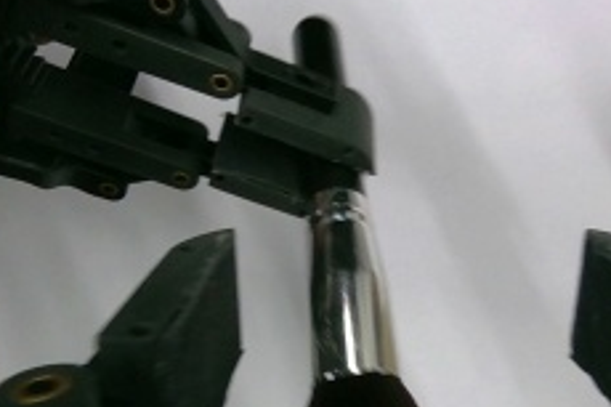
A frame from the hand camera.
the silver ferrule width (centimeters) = 1.6
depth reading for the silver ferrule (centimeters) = 12.7
